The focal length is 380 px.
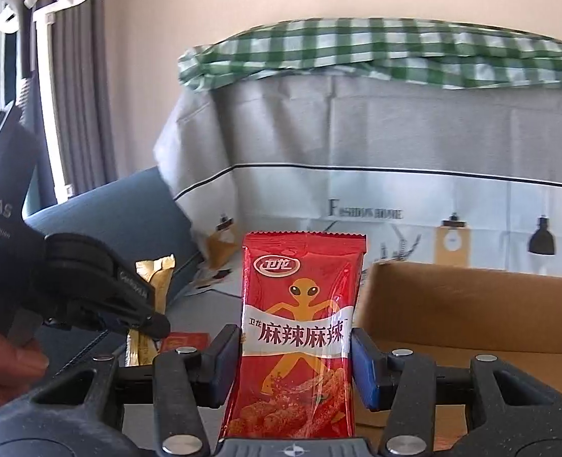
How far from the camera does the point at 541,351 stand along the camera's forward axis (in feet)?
1.17

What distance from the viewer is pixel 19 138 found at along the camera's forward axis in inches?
6.10

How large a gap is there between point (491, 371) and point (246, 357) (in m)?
0.08

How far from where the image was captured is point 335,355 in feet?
0.39

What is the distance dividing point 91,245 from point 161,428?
13.4 centimetres

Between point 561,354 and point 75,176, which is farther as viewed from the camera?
point 75,176

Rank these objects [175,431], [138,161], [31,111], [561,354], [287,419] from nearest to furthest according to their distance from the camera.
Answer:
[175,431], [287,419], [561,354], [31,111], [138,161]

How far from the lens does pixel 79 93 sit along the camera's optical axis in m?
0.88

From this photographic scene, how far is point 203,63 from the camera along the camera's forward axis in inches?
25.21

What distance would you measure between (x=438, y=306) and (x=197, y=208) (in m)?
0.39

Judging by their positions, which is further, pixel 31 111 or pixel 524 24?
pixel 31 111

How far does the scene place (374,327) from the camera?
0.42 meters

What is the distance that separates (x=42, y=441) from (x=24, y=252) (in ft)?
0.44

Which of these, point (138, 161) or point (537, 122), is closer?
point (537, 122)

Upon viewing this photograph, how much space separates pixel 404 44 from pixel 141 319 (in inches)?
23.51

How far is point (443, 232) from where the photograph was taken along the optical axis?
598 mm

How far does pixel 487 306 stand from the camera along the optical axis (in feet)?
1.19

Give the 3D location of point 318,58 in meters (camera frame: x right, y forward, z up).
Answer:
(0.064, 0.615, 0.298)

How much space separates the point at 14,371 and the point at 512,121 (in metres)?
0.71

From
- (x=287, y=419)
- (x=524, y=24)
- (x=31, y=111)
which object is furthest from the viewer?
(x=31, y=111)

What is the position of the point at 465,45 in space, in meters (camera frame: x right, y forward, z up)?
(0.318, 0.549, 0.324)

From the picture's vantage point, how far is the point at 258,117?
66.3cm

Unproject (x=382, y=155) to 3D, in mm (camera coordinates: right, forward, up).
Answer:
(172, 624, 125)
